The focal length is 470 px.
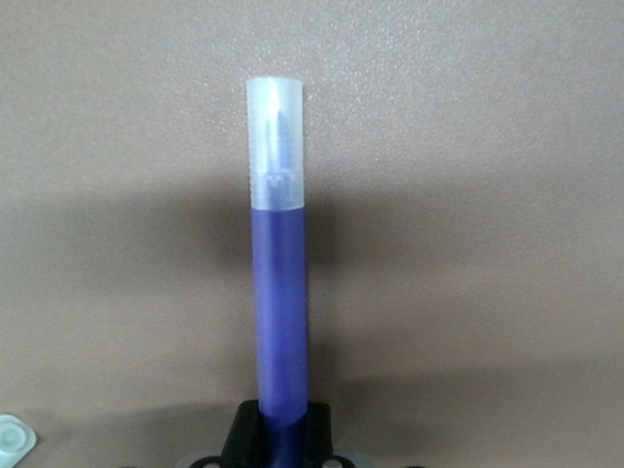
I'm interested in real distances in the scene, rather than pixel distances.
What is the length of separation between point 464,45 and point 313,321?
0.091m

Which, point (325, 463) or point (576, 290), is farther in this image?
point (576, 290)

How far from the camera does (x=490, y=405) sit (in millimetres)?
152

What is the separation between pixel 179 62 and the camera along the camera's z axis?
133mm

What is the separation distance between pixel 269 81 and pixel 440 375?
10.4 cm

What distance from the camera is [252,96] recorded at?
12.8 cm

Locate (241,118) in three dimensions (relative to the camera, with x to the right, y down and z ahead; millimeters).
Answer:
(-20, -33, 135)

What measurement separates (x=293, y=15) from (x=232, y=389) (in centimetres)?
11.5

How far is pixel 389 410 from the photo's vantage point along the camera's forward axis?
15.3 cm

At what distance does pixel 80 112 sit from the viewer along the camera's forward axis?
135mm

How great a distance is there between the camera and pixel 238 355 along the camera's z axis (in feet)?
0.491

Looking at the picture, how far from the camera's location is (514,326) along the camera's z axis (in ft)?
0.481

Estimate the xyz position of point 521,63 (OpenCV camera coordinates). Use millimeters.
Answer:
(58, -47, 132)

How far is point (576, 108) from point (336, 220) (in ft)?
0.246

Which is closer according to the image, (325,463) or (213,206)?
(325,463)

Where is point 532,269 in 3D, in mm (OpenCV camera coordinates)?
(68, 11, 143)

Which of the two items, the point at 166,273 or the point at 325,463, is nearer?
the point at 325,463

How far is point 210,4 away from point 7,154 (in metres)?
0.074

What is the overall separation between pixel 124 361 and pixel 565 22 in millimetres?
165

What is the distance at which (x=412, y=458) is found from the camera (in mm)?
156

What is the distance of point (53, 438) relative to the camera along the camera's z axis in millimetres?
156
